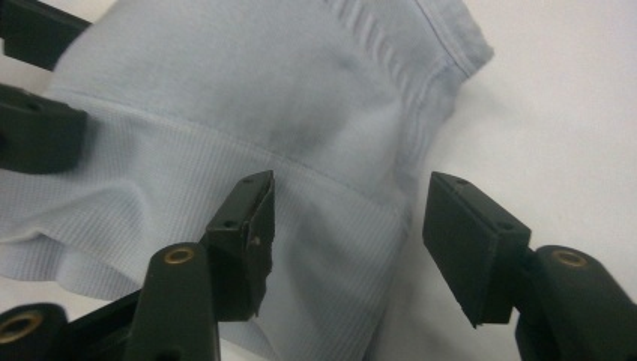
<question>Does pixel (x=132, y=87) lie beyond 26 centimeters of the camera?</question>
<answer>no</answer>
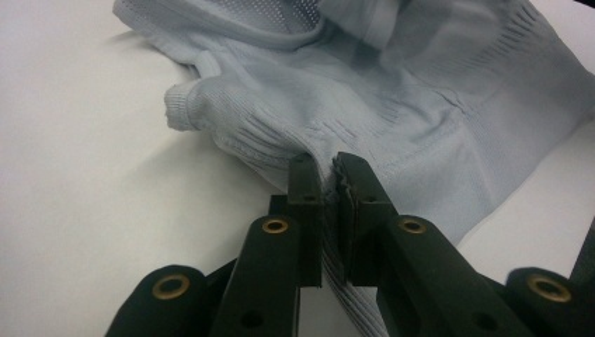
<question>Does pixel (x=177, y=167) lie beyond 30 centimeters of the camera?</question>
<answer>no</answer>
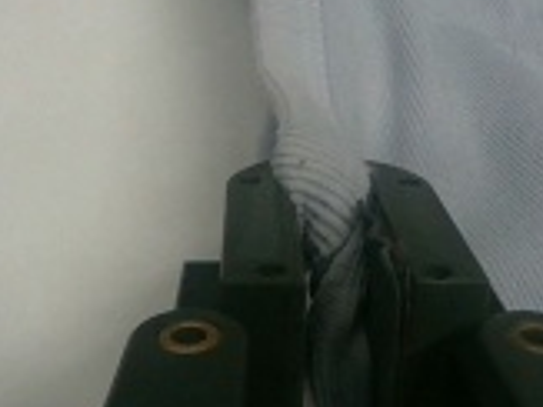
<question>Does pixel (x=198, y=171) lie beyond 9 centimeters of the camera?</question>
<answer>yes</answer>
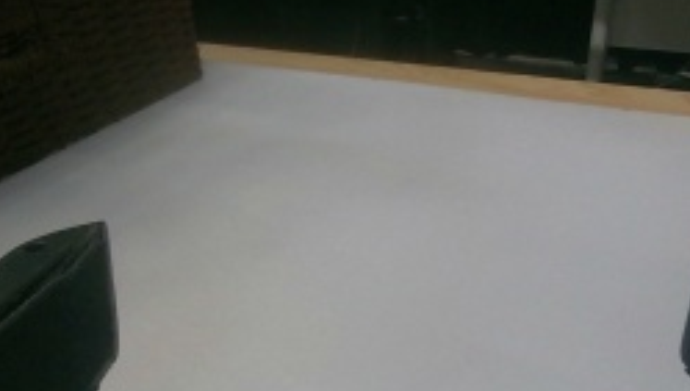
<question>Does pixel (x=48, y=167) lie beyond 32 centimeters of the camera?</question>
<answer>yes</answer>
